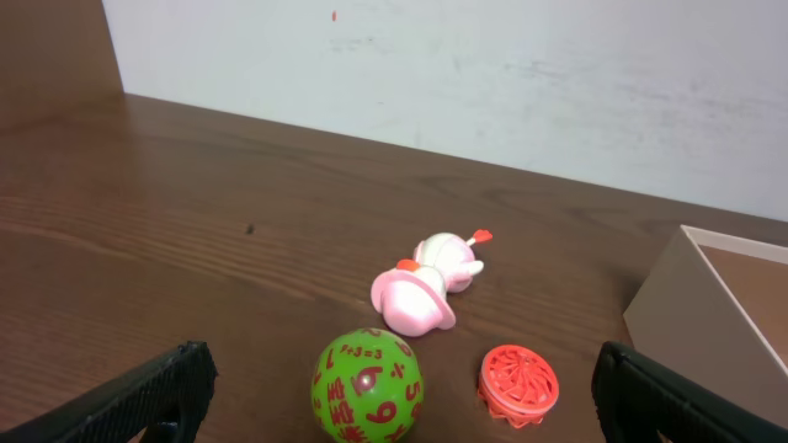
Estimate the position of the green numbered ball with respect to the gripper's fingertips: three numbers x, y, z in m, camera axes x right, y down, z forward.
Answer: -0.014, 0.049, 0.112
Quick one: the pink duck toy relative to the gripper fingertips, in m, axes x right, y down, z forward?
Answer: 0.012, 0.014, 0.200
